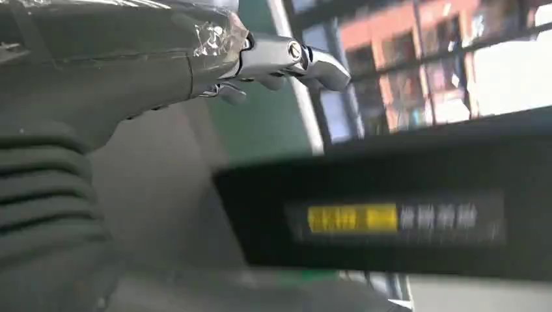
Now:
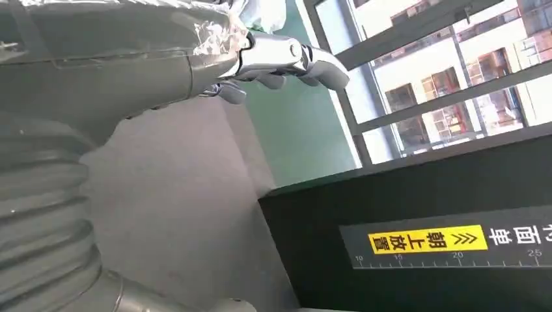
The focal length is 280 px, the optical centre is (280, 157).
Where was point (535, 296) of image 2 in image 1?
[422, 261]
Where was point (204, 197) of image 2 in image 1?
[158, 179]
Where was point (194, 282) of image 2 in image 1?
[151, 255]
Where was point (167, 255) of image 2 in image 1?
[124, 235]
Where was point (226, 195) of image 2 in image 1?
[180, 175]
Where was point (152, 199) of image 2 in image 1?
[107, 186]
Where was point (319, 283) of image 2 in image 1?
[265, 248]
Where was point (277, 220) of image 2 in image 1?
[229, 195]
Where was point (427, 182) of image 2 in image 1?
[355, 173]
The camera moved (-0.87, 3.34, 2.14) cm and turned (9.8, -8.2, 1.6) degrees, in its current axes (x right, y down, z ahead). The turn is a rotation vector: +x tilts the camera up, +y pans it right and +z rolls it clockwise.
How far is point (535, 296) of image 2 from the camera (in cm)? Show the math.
Same point in image 1: (422, 261)
Lens distortion: small
With the camera's turn undone = (422, 261) rotated by (-9.8, 8.2, -1.6) degrees = (497, 328)
Parallax in x = 497 - 535 = -38 px
Pixels from centre = 497 - 280 = 217 px
Depth = (focal length * move right - pixels from centre * move ahead) / parallax = (280 * (-0.87) - 217 * 2.14) / (-38) = (-243.6 - 464.38) / (-38) = -707.98 / (-38) = 18.6 cm
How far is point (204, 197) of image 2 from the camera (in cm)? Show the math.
Same point in image 1: (158, 179)
Lens distortion: small
With the camera's turn undone = (158, 179) rotated by (-9.8, 8.2, -1.6) degrees = (202, 229)
Parallax in y = 229 - 197 = 32 px
Pixels from centre = 229 - 157 = 72 px
Depth = (focal length * move down - pixels from centre * move ahead) / parallax = (280 * 3.34 - 72 * 2.14) / 32 = (935.2 - 154.08) / 32 = 781.12 / 32 = 24.4 cm
